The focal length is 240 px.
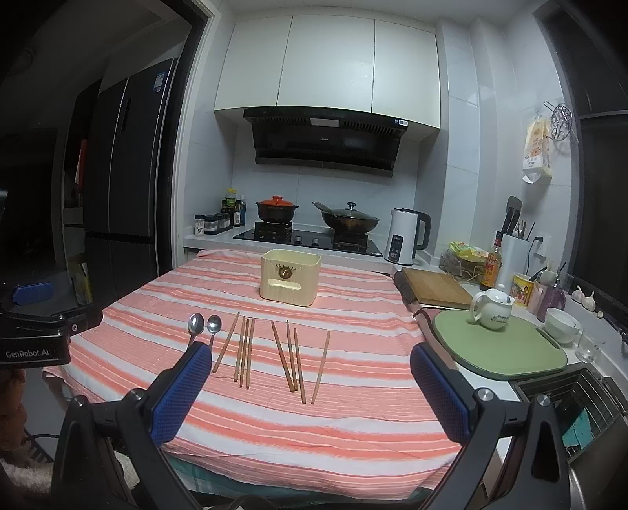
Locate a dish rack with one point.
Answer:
(569, 403)

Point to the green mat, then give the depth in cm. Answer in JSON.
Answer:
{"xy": [509, 349], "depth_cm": 37.8}

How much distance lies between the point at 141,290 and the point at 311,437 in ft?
2.183

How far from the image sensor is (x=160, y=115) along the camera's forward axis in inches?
34.34

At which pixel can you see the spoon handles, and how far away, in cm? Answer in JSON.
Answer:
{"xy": [211, 339], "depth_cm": 48.0}

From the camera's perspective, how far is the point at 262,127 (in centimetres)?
124.3

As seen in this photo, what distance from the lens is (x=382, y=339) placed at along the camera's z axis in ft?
1.803

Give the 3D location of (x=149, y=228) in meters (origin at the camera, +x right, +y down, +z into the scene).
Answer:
(-0.850, -0.224, 1.064)

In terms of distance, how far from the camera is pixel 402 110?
981 mm

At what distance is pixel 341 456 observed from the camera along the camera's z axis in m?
0.250

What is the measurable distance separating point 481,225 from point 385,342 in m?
0.831

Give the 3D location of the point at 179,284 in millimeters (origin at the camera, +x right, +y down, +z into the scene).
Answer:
(-429, 45, 713)

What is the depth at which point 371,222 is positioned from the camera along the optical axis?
1208 millimetres

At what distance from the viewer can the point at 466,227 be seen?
3.299 ft

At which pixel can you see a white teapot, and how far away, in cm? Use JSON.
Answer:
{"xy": [493, 309], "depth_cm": 44.6}

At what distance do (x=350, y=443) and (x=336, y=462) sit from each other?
0.040 meters

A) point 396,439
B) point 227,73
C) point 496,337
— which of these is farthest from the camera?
point 227,73

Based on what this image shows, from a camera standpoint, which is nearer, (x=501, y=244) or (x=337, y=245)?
(x=501, y=244)

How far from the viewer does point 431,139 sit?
112.0 cm

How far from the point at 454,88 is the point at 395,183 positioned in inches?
30.10

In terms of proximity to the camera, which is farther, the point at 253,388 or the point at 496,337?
the point at 496,337
